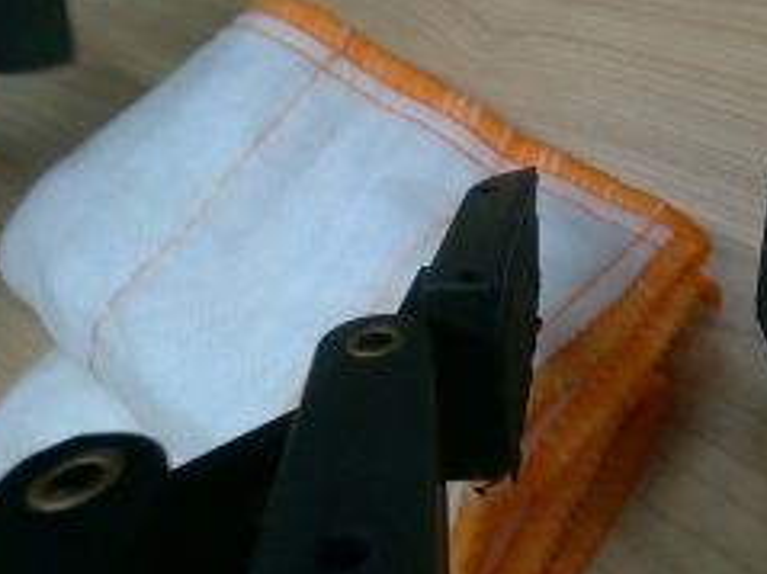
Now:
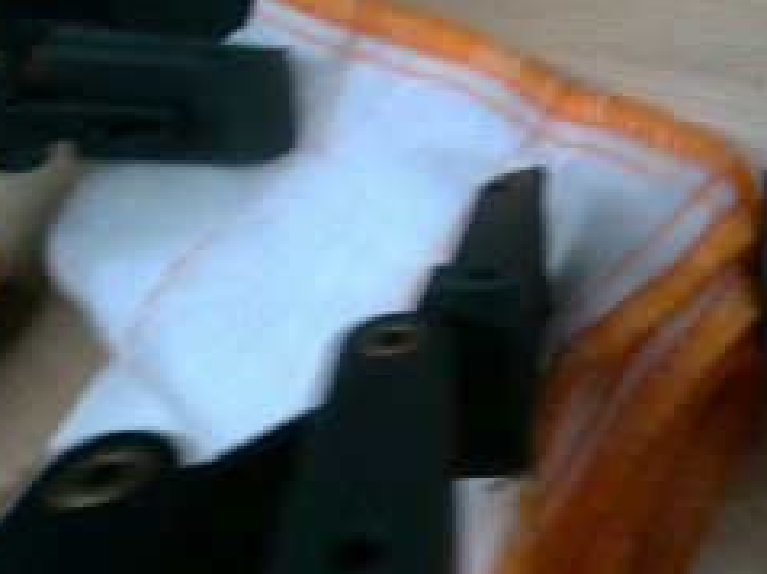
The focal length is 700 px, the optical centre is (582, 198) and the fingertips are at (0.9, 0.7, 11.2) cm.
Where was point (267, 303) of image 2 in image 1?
[240, 308]
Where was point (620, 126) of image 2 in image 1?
[572, 177]
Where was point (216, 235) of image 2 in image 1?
[185, 242]
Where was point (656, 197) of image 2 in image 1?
[604, 237]
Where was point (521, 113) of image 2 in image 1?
[479, 156]
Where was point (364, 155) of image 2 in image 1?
[336, 176]
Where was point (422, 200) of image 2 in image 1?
[390, 225]
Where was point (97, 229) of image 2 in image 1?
[51, 230]
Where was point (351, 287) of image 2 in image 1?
[323, 297]
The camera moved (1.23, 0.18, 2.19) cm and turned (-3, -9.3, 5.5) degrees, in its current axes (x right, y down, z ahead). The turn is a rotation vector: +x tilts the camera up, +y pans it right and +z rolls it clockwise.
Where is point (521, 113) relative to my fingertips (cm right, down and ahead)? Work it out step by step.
In image 1: (479, 156)
Lens distortion: small
Corrected for the turn = (479, 156) rotated by (3, 9.3, -5.5) degrees = (588, 124)
Parallax in x = 588 − 521 = 67 px
Pixels from centre = 588 − 582 = 6 px
Depth = (focal length × move right − pixels from centre × move ahead) / parallax = (700 × 1.23 − 6 × 2.19) / 67 = (861 − 13.14) / 67 = 847.86 / 67 = 12.7 cm
Right of the camera = (x − centre x) × depth / focal length = (521 − 582) × 12.7 / 700 = -1.1 cm
Down from the camera = (y − centre y) × depth / focal length = (113 − 198) × 12.7 / 700 = -1.5 cm
From the fingertips = (right, down, depth) − fingertips = (-1.1, -1.5, 12.7) − (0.9, 0.7, 11.2) = (-2.0, -2.2, 1.5) cm
Between the fingers? no
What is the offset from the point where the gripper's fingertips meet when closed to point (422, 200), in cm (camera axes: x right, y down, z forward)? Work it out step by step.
In image 1: (390, 225)
Lens distortion: small
Corrected for the turn = (390, 225) rotated by (3, 9.3, -5.5) degrees = (510, 200)
Parallax in x = 510 − 422 = 88 px
Pixels from centre = 510 − 582 = -72 px
Depth = (focal length × move right − pixels from centre × move ahead) / parallax = (700 × 1.23 − (-72) × 2.19) / 88 = (861 − (-157.68)) / 88 = 1018.68 / 88 = 11.6 cm
Right of the camera = (x − centre x) × depth / focal length = (422 − 582) × 11.6 / 700 = -2.7 cm
Down from the camera = (y − centre y) × depth / focal length = (200 − 198) × 11.6 / 700 = 0.0 cm
From the fingertips = (right, down, depth) − fingertips = (-2.7, 0.0, 11.6) − (0.9, 0.7, 11.2) = (-3.6, -0.7, 0.4) cm
Between the fingers? maybe
